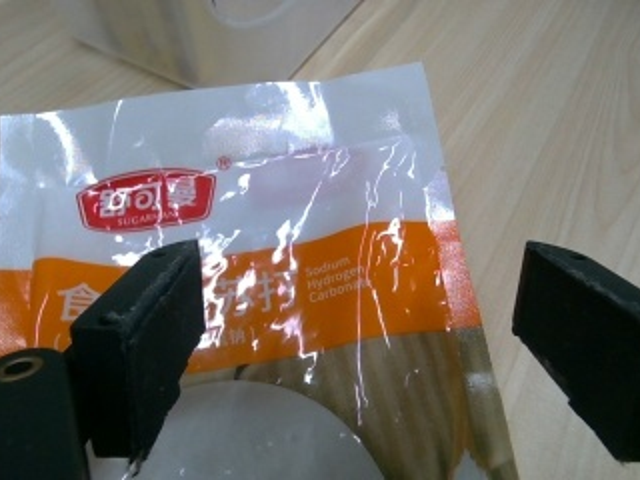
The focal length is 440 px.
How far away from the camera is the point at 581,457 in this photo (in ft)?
0.460

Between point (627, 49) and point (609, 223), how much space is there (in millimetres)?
140

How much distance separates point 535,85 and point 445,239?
5.79 inches

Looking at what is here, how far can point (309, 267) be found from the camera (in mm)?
140

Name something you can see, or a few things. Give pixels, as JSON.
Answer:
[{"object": "orange-and-clear packet", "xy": [241, 271]}]

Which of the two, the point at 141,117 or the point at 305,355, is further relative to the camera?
the point at 141,117

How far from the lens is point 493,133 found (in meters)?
0.217

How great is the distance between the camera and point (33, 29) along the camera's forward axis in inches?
9.72

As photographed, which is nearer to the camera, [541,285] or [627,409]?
[627,409]

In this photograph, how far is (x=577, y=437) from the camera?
0.470 ft

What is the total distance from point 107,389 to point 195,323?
0.024 metres

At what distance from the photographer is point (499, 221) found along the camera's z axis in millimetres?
188

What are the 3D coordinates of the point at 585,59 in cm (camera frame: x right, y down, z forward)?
(15.6, -10.6, 25.2)

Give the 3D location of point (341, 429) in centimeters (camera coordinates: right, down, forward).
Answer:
(0.6, 5.1, 11.6)

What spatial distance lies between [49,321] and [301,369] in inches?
2.83

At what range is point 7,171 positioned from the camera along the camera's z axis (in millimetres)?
145

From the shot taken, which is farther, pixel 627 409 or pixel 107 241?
pixel 107 241

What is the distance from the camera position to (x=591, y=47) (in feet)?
0.849
